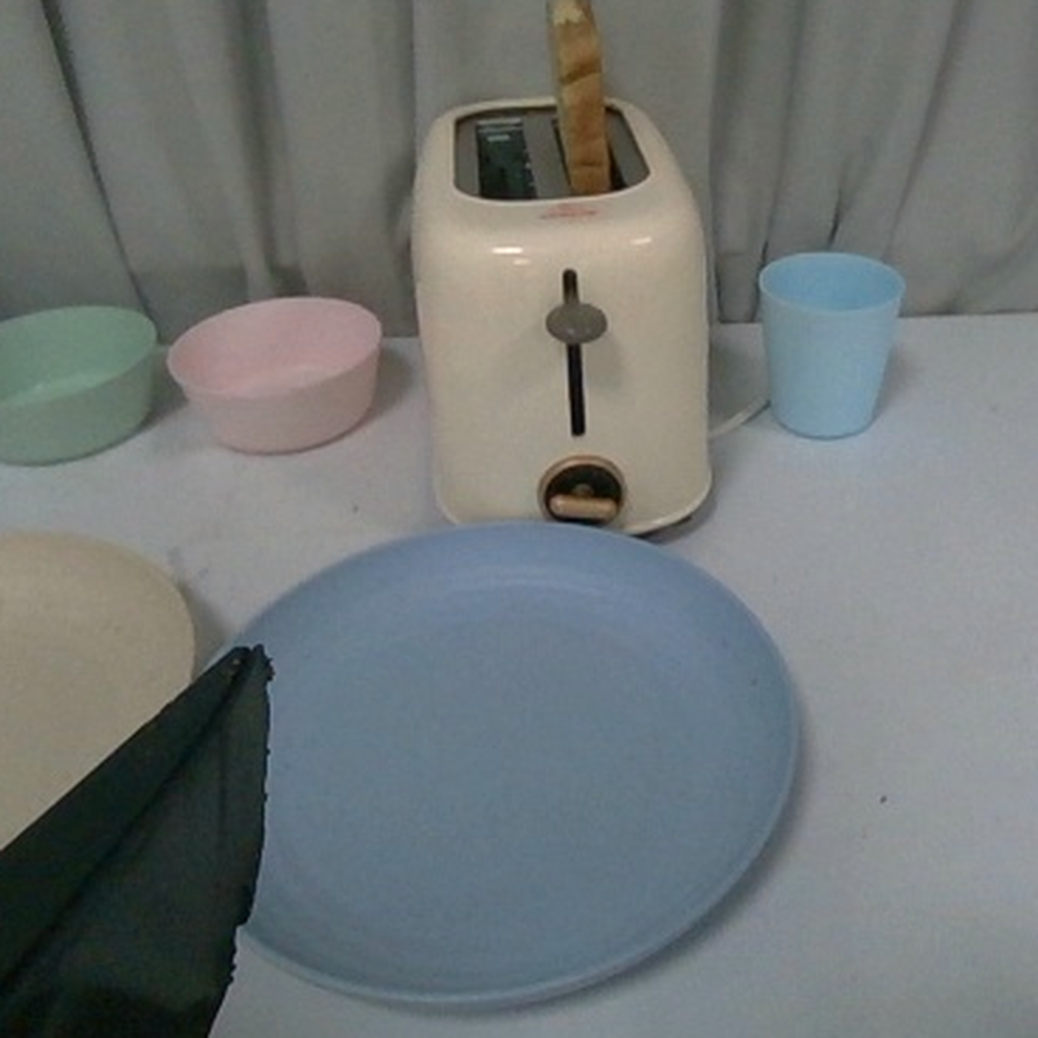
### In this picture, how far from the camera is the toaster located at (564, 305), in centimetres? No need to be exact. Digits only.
46

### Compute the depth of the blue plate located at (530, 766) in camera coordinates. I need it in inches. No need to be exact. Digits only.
16

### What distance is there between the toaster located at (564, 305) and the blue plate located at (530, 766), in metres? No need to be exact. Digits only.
0.18

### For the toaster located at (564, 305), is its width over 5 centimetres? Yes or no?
Yes

